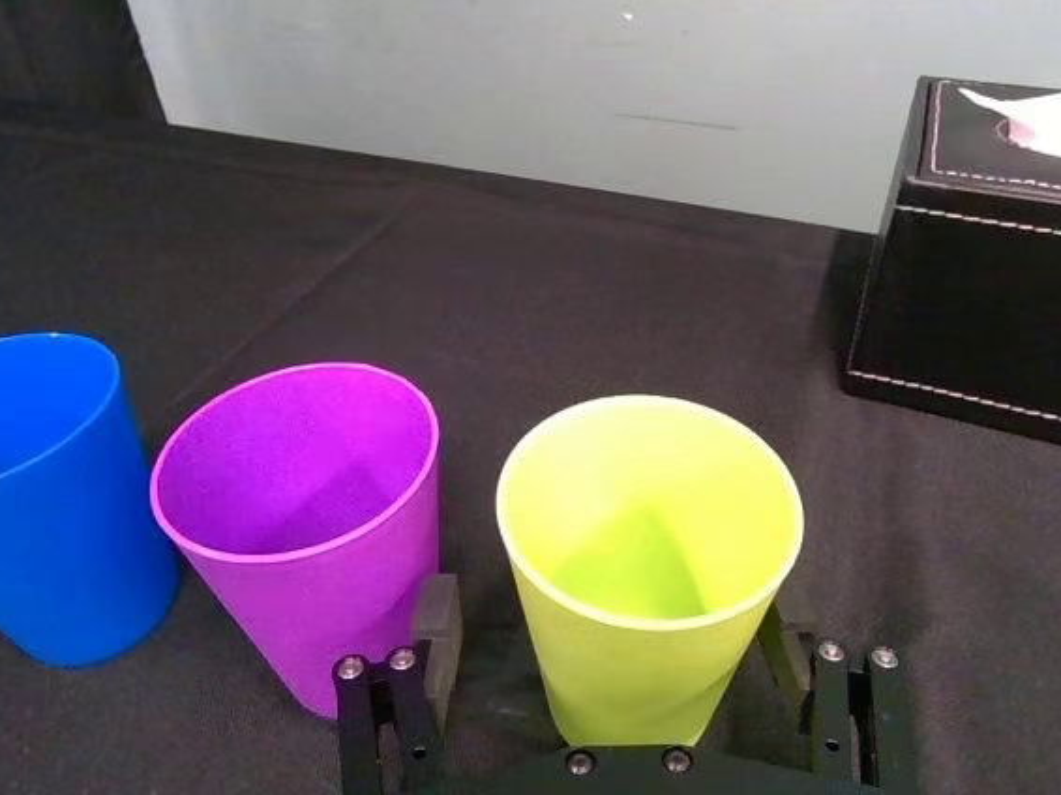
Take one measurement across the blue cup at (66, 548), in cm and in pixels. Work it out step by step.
Real size ≈ 9.4 cm
Opposite edges: (66, 334), (66, 666)
Apparent size = 666 − 334 = 332 px
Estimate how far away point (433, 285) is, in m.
0.379
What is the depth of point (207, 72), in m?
0.882
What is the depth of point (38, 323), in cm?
35.5
